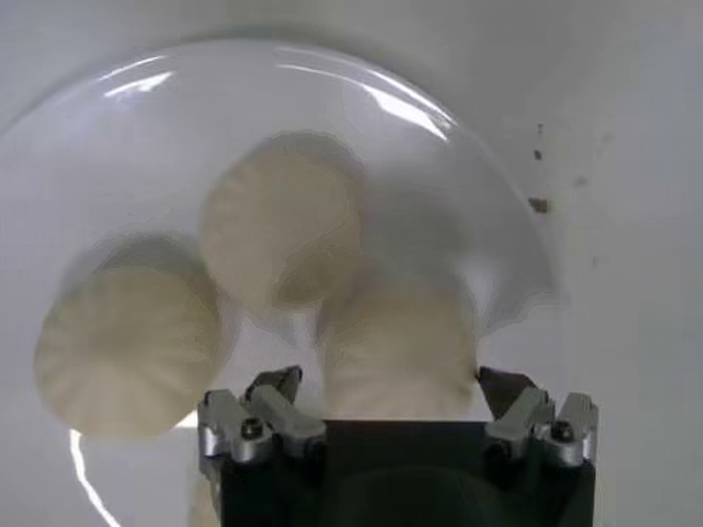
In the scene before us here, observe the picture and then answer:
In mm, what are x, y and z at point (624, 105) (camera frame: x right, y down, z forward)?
(166, -96, 276)

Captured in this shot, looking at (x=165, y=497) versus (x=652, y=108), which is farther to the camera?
(x=652, y=108)

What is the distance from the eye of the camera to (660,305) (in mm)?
272

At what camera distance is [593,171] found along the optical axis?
27.1cm

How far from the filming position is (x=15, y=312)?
0.754 feet

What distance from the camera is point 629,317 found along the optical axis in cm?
26.9

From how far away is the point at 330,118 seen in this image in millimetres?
248

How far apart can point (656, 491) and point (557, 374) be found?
95mm

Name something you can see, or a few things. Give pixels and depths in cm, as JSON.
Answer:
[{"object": "plate", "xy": [49, 186], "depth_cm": 23.0}]

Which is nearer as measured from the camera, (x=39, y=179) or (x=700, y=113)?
(x=39, y=179)

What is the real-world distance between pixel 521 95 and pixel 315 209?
142 mm

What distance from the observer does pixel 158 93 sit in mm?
236

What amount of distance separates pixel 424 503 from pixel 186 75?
0.724 ft

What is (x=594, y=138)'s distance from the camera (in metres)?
0.273

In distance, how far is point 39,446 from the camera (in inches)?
9.13

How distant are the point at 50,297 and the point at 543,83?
11.42 inches

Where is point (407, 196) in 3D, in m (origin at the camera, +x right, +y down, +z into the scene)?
(0.030, -0.036, 0.251)

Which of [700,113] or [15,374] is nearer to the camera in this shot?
[15,374]
